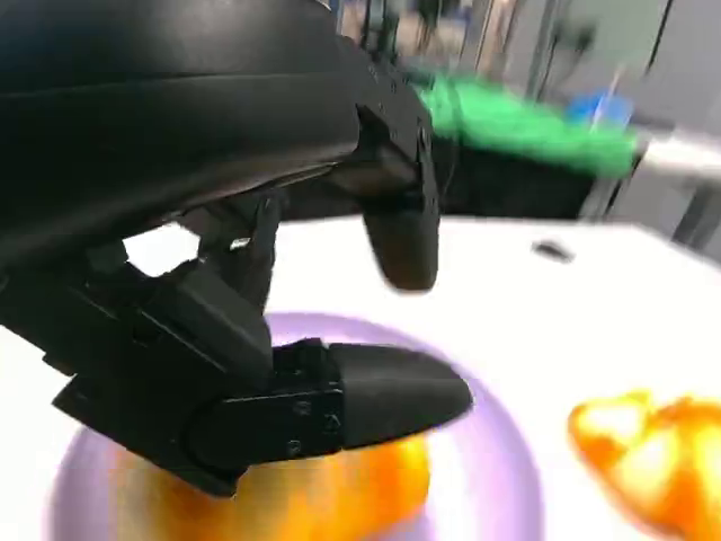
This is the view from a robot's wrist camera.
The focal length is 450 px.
Question: is the blurred bread at (647, 450) closer than 80 mm to the camera
(yes/no)
Answer: no

Question: How much farther from the viewer is the spot at (336, 287) than the plate at (496, 450) (millimeters)?
Answer: 158 mm

Question: what depth is the spot at (700, 500) at
(in millimeters)
Answer: 190 mm

Question: Distance from the plate at (496, 450) to the blurred bread at (647, 450) (millimeters)?
Answer: 71 mm

Question: Can you measure the spot at (488, 131) to the spot at (700, 500) (millimeters)?
Answer: 604 mm

Question: From where the camera is, is the spot at (368, 255) the more distant one compared to the spot at (488, 131)? (yes/no)
Answer: no

Question: How much distance separates the camera from the spot at (623, 487) (millimeters)?
Answer: 205 mm

